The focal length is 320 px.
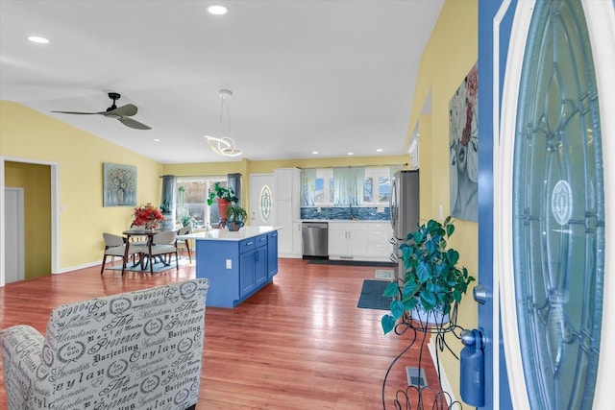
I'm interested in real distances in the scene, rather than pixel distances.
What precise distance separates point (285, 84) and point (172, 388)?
3.43 m

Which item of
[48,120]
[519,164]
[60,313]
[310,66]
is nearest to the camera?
[519,164]

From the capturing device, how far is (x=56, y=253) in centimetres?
582

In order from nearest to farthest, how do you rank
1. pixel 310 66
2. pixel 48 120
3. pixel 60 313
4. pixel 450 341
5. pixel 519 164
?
pixel 519 164 < pixel 60 313 < pixel 450 341 < pixel 310 66 < pixel 48 120

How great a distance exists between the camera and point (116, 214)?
711 centimetres

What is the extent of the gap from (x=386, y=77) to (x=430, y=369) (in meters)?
3.03

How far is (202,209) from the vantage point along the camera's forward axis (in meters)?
8.50

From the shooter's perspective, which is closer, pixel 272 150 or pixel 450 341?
pixel 450 341

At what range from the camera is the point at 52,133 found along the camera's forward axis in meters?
5.69

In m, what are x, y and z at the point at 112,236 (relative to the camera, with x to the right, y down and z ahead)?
(-3.52, 0.57, 5.81)

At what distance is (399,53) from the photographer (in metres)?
3.12

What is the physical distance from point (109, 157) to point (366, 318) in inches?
249

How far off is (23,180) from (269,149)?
15.3 ft

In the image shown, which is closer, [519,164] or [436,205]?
[519,164]

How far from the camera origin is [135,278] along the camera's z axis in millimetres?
5422

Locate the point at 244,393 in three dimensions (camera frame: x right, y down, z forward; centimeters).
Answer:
(-42, 127, 217)

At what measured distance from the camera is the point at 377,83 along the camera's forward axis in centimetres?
389

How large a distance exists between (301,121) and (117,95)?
2676mm

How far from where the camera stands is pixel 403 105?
4484 mm

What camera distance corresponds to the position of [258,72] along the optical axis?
12.1ft

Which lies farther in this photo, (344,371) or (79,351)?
(344,371)

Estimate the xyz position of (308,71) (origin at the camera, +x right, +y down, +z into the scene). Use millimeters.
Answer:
(17, -1534, 3691)

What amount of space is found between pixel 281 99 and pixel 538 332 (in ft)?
14.3
